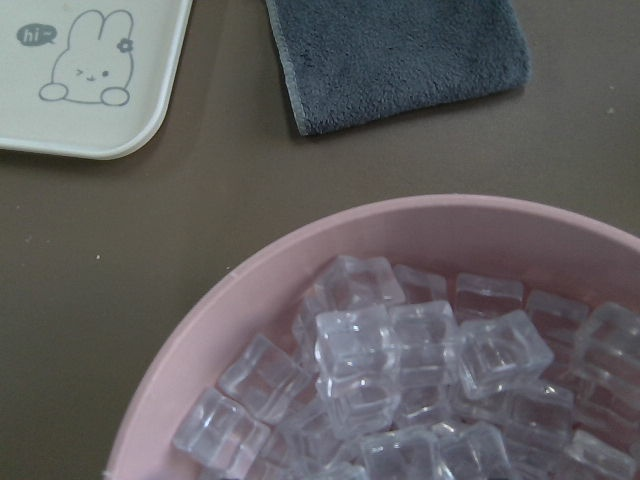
Question: Compute the depth of the point at (595, 60) in camera coordinates.
Answer: Around 9.4 inches

Question: Compute the depth of the point at (313, 294) in camera coordinates.
Answer: Around 6.8 inches

Question: Compute the depth of the point at (24, 236) in camera coordinates.
Answer: Around 10.5 inches

Question: Compute the depth of the point at (14, 391) in camera coordinates.
Answer: Around 9.8 inches

